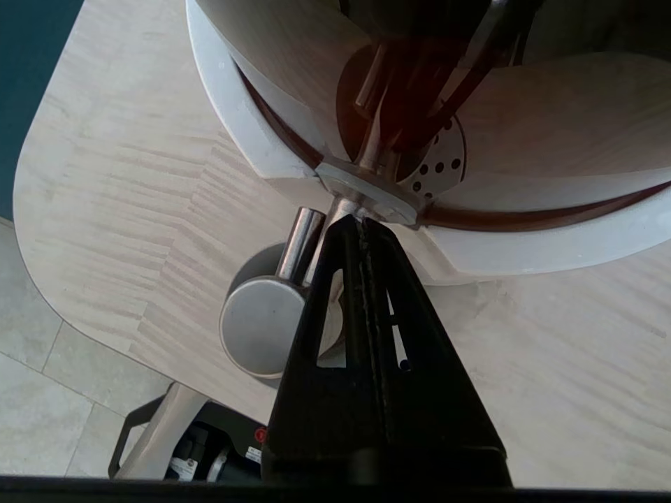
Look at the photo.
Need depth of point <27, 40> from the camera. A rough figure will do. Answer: approx. 78 centimeters
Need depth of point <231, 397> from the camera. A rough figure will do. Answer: approx. 38 centimeters
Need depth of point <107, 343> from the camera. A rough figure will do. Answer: approx. 40 centimeters
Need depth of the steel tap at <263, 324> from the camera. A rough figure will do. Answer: approx. 11 centimeters
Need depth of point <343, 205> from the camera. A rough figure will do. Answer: approx. 13 centimeters
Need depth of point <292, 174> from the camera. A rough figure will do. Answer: approx. 14 centimeters
